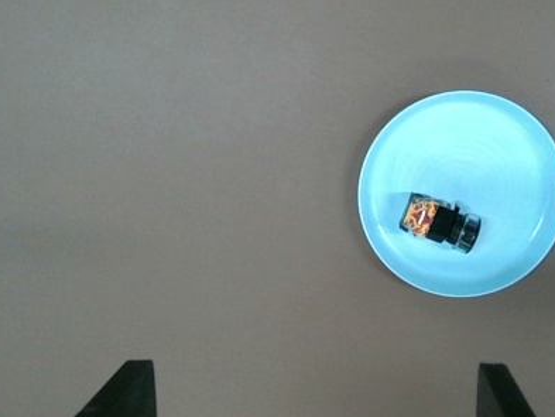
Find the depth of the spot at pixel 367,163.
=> 48.0 cm
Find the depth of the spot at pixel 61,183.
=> 54.6 cm
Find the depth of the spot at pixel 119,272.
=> 55.0 cm
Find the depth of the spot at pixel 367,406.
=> 53.2 cm
